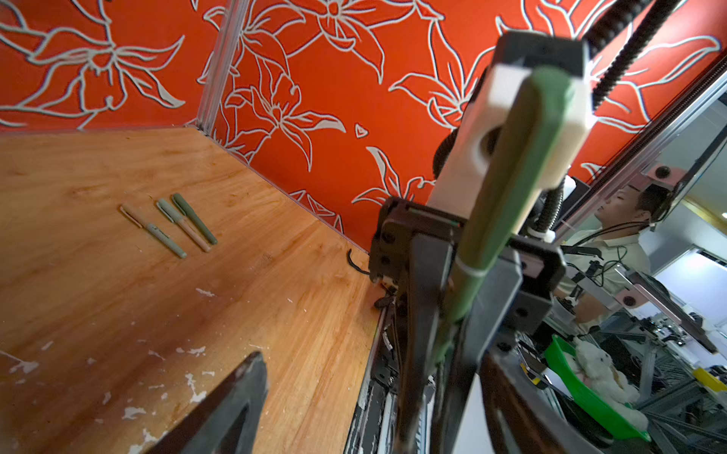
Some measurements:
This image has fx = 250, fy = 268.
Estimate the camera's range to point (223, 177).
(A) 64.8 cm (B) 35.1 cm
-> A
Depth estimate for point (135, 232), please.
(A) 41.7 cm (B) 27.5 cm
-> A
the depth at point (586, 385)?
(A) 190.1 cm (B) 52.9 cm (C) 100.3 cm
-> C
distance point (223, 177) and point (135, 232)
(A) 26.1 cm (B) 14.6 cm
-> A
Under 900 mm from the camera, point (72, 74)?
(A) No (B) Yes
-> B
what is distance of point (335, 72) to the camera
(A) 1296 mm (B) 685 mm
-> B
